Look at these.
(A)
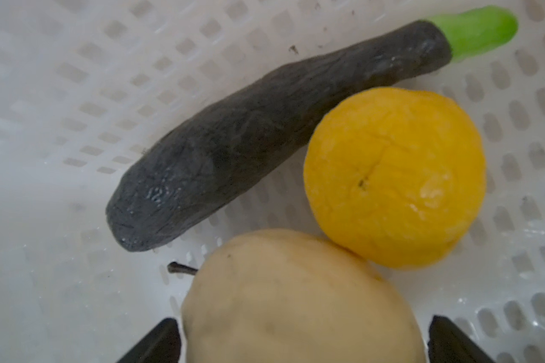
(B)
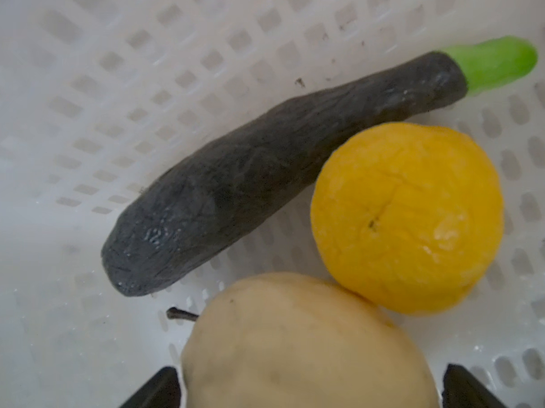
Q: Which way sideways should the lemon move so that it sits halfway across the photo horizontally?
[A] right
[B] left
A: [B] left
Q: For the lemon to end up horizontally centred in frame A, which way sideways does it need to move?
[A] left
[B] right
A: [A] left
